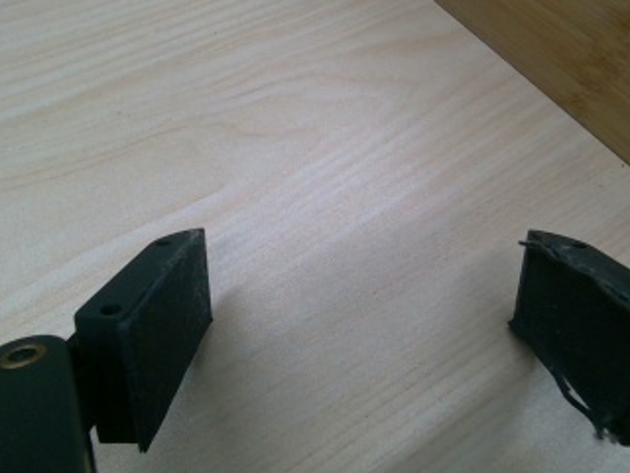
The distance between the camera and point <503, 324> comes out to 10.0 centimeters.
The distance between the camera and point <280, 418> comes out to 9.2 centimeters.
The distance between the camera and point <457, 119> comes out to 13.2 centimeters.
The distance between the camera and point <247, 312> comes out to 10.4 centimeters.
The distance between the camera and point <440, 166> comes out to 12.3 centimeters.
The distance between the camera and point <93, 272> comes out to 11.1 centimeters.
